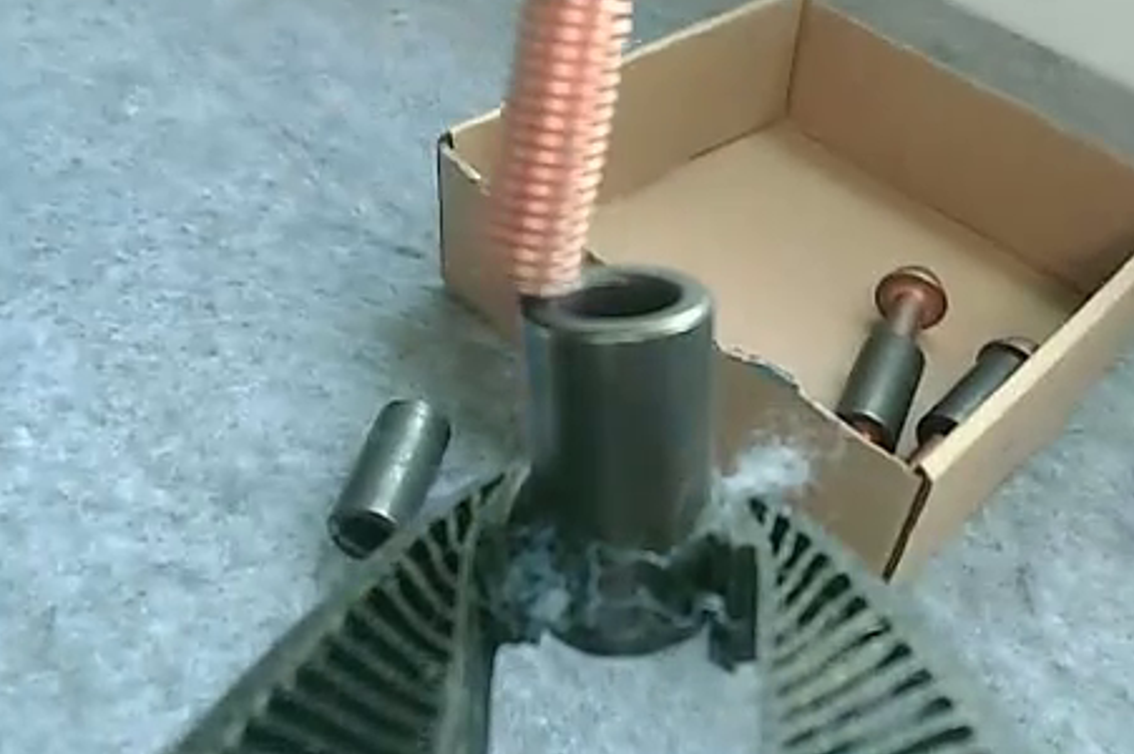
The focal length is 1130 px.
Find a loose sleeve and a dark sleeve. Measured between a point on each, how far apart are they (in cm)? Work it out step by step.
Loose sleeve: pixel (390, 476), depth ~ 24.9 cm
Dark sleeve: pixel (617, 398), depth ~ 9.7 cm
Offset across the image ~ 6.8 cm
Depth offset = 24.9 - 9.7 = 15.2 cm
Total distance = sqrt(offset across the image**2 + depth offset**2) = sqrt(6.8**2 + 15.2**2) = 16.7 cm
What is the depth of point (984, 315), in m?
0.343
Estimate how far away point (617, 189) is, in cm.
36.0
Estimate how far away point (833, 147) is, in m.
0.400
